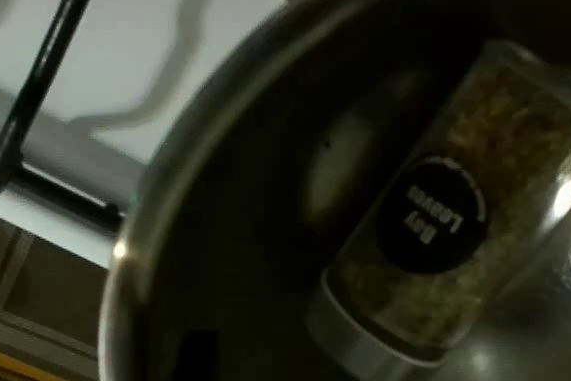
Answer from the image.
What's the biggest dimension of the spice bottle?
A: 5 centimetres
B: 29 centimetres
C: 16 centimetres
D: 9 centimetres
D
What's the grasp width for the spice bottle?
A: 7 centimetres
B: 11 centimetres
C: 4 centimetres
C
So how far away from us is the spice bottle in this picture?
A: 18 centimetres
B: 34 centimetres
A
